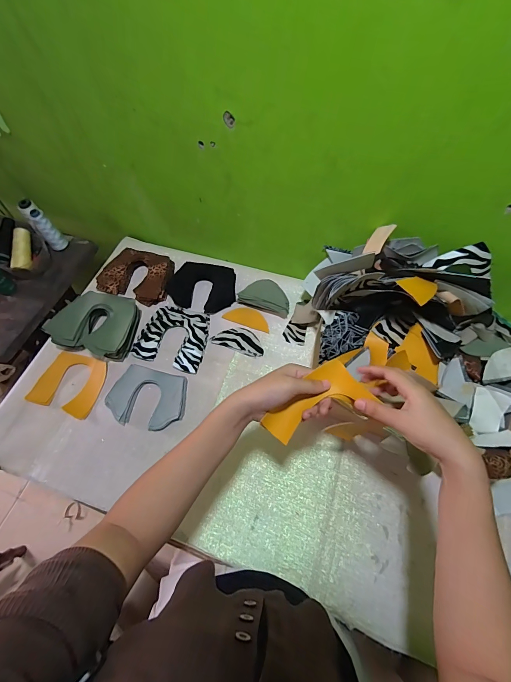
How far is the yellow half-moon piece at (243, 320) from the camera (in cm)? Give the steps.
Opposite edges: (222, 314), (269, 331)
True size ≈ 11.5 cm
Size in the image = √((269 - 222)² + (331 - 314)²) = 50 px
Focal length ≈ 310 px
Depth = focal length × true size / size in the image = 310 × 11.5 / 50 = 71.3 cm
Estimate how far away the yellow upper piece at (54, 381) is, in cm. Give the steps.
Opposite edges: (41, 375), (98, 396)
True size ≈ 13.1 cm
Size in the image = √((98 - 41)² + (396 - 375)²) = 61 px
Depth = focal length × true size / size in the image = 310 × 13.1 / 61 = 66.6 cm
